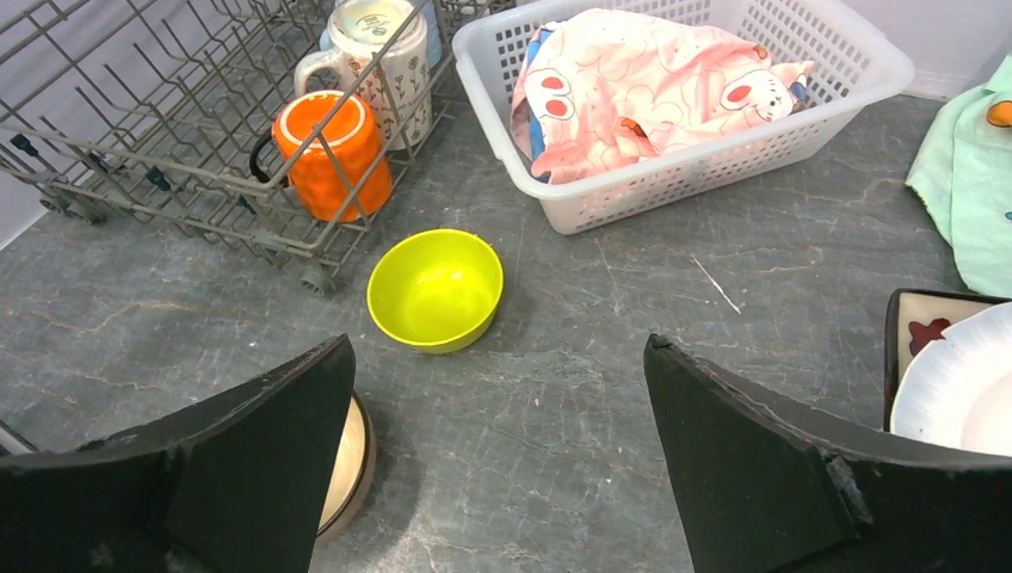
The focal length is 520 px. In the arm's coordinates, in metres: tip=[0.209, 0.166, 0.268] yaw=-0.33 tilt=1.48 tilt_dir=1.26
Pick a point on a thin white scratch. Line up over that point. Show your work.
Thin white scratch: pixel (719, 287)
Spot straight below the gripper: (546, 514)
Gap right in the image ≈ 0.158 m
Gap up in the image ≈ 0.181 m
Image right, in the arm's axes = (cos(yaw), sin(yaw)) = (cos(-0.33), sin(-0.33)) = (0.946, -0.324)
Image up, in the arm's axes = (-sin(yaw), cos(yaw)) = (0.324, 0.946)
Move = gap right × image right + gap up × image up = 0.158 × (0.946, -0.324) + 0.181 × (0.324, 0.946) = (0.208, 0.120) m
New position = tip + move = (0.209, 0.166) + (0.208, 0.120) = (0.417, 0.286) m
Distance to move = √(0.208² + 0.120²) = 0.240 m
Lined up before moving (within 0.02 m)? 0.240 ≥ 0.02, so no
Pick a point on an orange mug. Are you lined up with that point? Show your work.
Orange mug: pixel (352, 137)
Spot straight below the gripper: (546, 514)
Gap right in the image ≈ -0.140 m
Gap up in the image ≈ 0.266 m
Image right, in the arm's axes = (cos(yaw), sin(yaw)) = (cos(-0.33), sin(-0.33)) = (0.946, -0.324)
Image up, in the arm's axes = (-sin(yaw), cos(yaw)) = (0.324, 0.946)
Move = gap right × image right + gap up × image up = -0.140 × (0.946, -0.324) + 0.266 × (0.324, 0.946) = (-0.046, 0.297) m
New position = tip + move = (0.209, 0.166) + (-0.046, 0.297) = (0.163, 0.463) m
Distance to move = √((-0.046)² + 0.297²) = 0.301 m
Lined up (within 0.02 m)? 0.301 ≥ 0.02, so no
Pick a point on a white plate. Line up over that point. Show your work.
White plate: pixel (954, 396)
Spot straight below the gripper: (546, 514)
Gap right in the image ≈ 0.220 m
Gap up in the image ≈ 0.032 m
Image right, in the arm's axes = (cos(yaw), sin(yaw)) = (cos(-0.33), sin(-0.33)) = (0.946, -0.324)
Image up, in the arm's axes = (-sin(yaw), cos(yaw)) = (0.324, 0.946)
Move = gap right × image right + gap up × image up = 0.220 × (0.946, -0.324) + 0.032 × (0.324, 0.946) = (0.218, -0.041) m
New position = tip + move = (0.209, 0.166) + (0.218, -0.041) = (0.427, 0.125) m
Distance to move = √(0.218² + (-0.041)²) = 0.222 m
Lined up before moving (within 0.02 m)? 0.222 ≥ 0.02, so no
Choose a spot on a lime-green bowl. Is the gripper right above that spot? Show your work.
Lime-green bowl: pixel (433, 293)
Spot straight below the gripper: (546, 514)
Gap right in the image ≈ -0.094 m
Gap up in the image ≈ 0.188 m
Image right, in the arm's axes = (cos(yaw), sin(yaw)) = (cos(-0.33), sin(-0.33)) = (0.946, -0.324)
Image up, in the arm's axes = (-sin(yaw), cos(yaw)) = (0.324, 0.946)
Move = gap right × image right + gap up × image up = -0.094 × (0.946, -0.324) + 0.188 × (0.324, 0.946) = (-0.028, 0.208) m
New position = tip + move = (0.209, 0.166) + (-0.028, 0.208) = (0.181, 0.374) m
Distance to move = √((-0.028)² + 0.208²) = 0.210 m
Lined up (within 0.02 m)? 0.210 ≥ 0.02, so no
